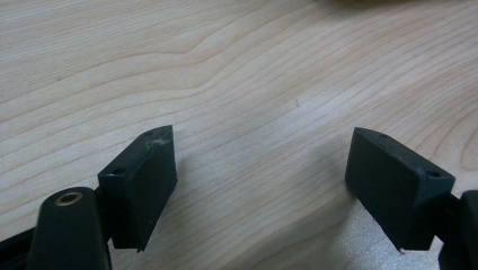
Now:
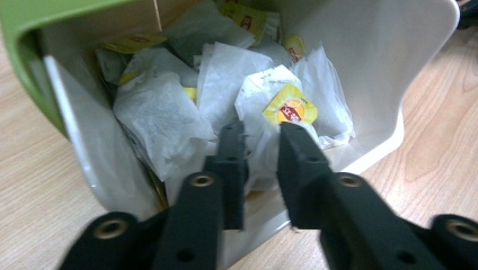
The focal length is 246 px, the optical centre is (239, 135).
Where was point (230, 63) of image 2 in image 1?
out of view
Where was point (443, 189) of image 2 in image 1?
out of view
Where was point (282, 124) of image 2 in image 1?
moved
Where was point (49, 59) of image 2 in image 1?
out of view
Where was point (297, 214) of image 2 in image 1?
on the gripper
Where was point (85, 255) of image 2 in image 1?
on the gripper
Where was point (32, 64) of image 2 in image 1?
moved
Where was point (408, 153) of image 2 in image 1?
out of view
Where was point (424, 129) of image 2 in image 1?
out of view
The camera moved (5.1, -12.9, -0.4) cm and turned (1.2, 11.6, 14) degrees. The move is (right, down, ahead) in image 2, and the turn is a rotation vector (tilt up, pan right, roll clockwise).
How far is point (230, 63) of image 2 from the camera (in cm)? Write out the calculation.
In image 1: out of view, so can't triangulate
Depth ≈ 12.8 cm
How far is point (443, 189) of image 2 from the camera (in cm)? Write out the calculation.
In image 1: out of view, so can't triangulate
Depth ≈ 18.3 cm
